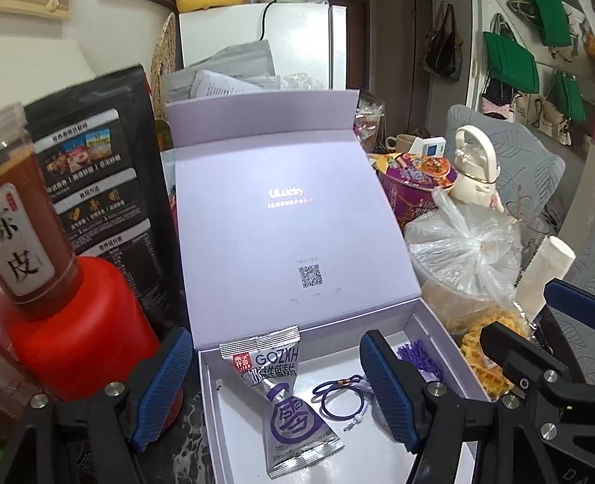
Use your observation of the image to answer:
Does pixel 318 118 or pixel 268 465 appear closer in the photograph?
pixel 268 465

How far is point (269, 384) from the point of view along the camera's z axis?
7.54 inches

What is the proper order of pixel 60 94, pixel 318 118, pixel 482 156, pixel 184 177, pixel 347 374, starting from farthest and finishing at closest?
pixel 482 156 > pixel 318 118 > pixel 184 177 > pixel 347 374 > pixel 60 94

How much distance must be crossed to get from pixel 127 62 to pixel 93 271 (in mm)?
623

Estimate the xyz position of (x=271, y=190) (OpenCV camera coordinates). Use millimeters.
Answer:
(-26, -52, 282)

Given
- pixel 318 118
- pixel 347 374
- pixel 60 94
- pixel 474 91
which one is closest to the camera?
pixel 60 94

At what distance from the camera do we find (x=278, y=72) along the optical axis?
743 mm

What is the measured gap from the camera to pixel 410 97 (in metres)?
2.567

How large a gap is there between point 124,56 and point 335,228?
2.103 ft

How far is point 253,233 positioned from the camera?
0.259 m

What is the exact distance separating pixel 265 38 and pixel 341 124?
58.3 cm

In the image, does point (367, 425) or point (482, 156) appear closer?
point (367, 425)

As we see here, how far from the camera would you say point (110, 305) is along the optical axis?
5.37 inches

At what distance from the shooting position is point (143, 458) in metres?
0.167

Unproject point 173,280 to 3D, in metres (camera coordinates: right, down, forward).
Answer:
(-0.130, 0.040, 0.274)

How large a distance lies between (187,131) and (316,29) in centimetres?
68.2

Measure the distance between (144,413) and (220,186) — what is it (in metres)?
0.241

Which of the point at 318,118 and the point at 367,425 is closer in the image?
the point at 367,425

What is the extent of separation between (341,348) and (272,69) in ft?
1.384

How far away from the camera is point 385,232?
0.284 meters

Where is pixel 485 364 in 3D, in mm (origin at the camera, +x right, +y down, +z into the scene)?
(192, 117, 216)

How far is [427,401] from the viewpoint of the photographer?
0.070 m

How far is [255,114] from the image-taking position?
0.291 m
